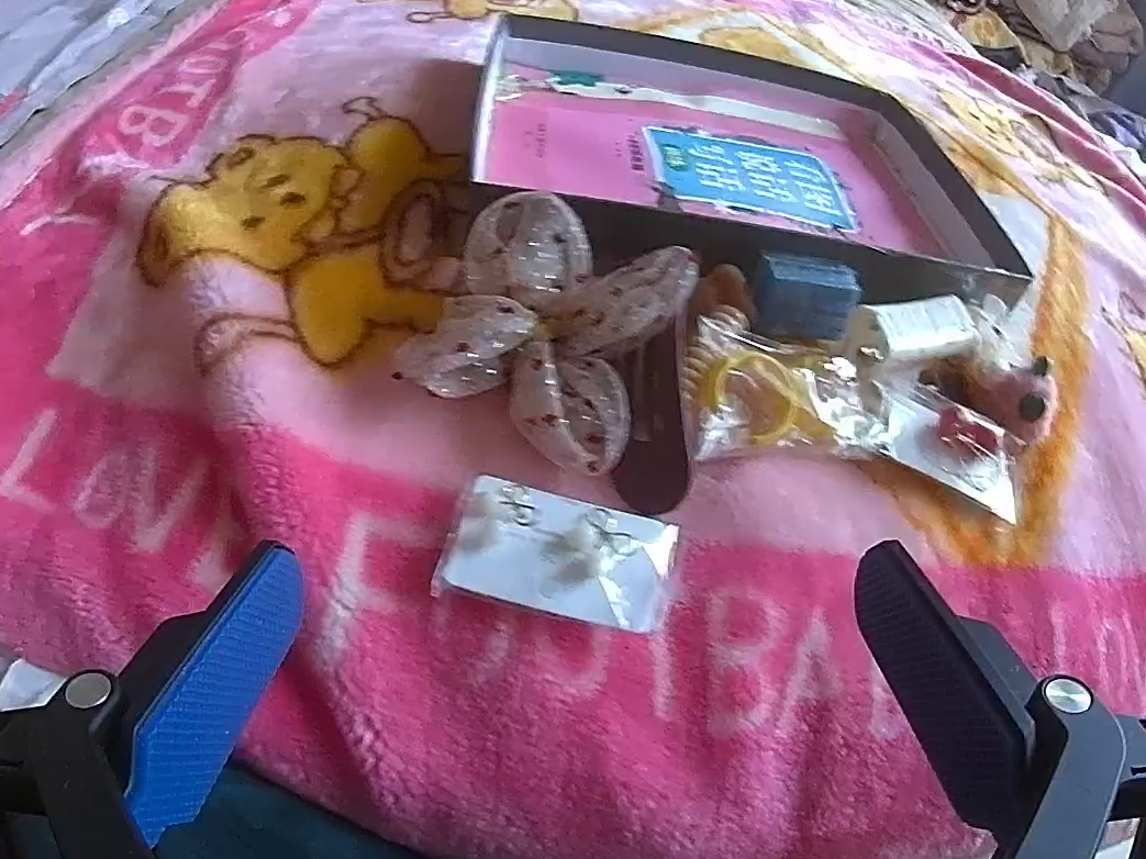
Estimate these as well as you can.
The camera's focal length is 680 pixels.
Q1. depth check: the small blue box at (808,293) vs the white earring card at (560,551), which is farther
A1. Of the small blue box at (808,293) and the white earring card at (560,551), the one with the larger depth is the small blue box.

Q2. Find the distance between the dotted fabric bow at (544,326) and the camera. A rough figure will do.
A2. The distance between the lens and the dotted fabric bow at (544,326) is 247 mm.

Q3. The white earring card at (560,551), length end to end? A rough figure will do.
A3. At full length, the white earring card at (560,551) measures close to 68 mm.

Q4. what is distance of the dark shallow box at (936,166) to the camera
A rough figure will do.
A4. In this image, the depth of the dark shallow box at (936,166) is roughly 406 mm.

